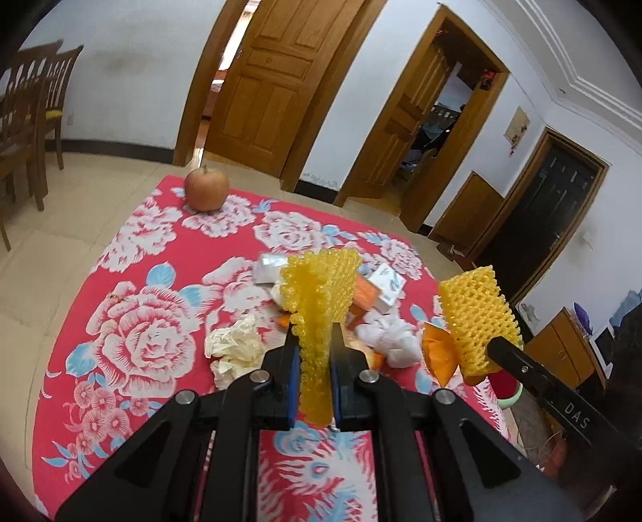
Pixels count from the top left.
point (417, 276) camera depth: 454 millimetres
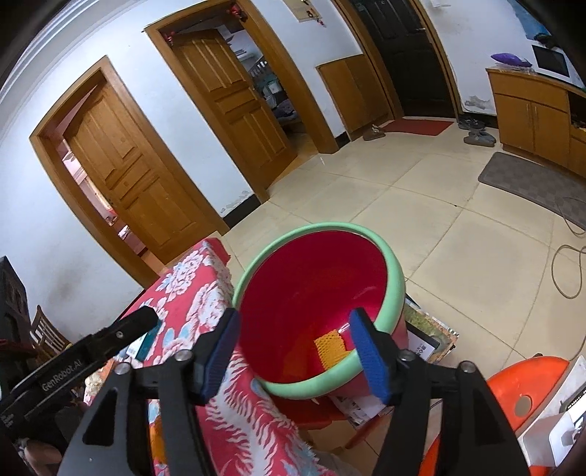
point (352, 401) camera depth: 344 millimetres
